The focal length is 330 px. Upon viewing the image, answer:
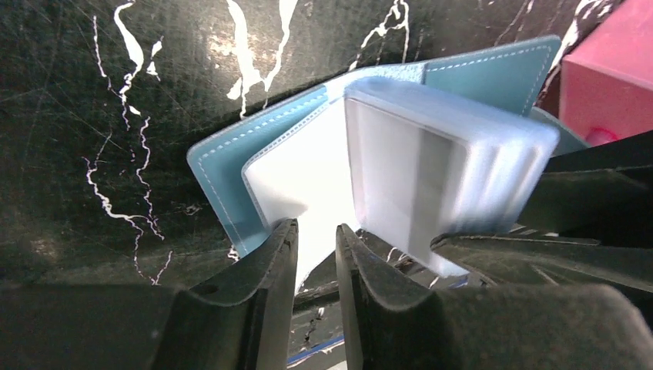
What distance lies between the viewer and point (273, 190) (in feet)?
0.469

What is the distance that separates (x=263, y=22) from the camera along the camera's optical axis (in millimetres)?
105

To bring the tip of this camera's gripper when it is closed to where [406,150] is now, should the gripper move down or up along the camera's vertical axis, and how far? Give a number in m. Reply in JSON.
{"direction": "up", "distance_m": 0.033}

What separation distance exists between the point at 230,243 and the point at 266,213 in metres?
0.027

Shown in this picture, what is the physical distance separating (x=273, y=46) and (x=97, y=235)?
9.2cm

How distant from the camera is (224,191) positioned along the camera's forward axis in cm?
13.0

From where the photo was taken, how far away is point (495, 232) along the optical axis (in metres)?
0.148

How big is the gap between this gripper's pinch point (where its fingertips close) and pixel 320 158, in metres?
0.031

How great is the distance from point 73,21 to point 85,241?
7.4cm

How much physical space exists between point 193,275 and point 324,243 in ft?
0.237

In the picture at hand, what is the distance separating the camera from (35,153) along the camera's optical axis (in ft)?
0.306

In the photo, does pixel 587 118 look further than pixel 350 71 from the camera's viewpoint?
Yes

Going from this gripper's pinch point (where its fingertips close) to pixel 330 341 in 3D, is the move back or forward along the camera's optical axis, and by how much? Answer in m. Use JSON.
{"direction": "forward", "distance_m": 0.161}

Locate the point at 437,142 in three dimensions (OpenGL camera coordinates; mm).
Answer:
(43, 17, -124)

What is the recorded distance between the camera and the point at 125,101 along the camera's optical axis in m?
0.097

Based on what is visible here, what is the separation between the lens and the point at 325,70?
0.419 ft

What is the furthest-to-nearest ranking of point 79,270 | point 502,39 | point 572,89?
point 572,89 → point 502,39 → point 79,270

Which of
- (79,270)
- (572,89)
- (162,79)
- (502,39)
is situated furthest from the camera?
(572,89)

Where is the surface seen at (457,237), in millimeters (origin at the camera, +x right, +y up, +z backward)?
(57, -20, -139)

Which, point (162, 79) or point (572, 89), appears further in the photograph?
point (572, 89)

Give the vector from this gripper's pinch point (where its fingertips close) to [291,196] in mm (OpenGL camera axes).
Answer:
(-11, 14, -3)

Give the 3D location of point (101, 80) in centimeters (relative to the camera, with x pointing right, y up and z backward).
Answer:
(-6.1, 3.0, -9.1)

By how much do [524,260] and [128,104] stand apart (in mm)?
151

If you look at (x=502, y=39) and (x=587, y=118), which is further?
(x=587, y=118)

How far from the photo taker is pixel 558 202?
0.481 ft

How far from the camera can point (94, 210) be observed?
0.112 meters

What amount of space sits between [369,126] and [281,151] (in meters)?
0.038
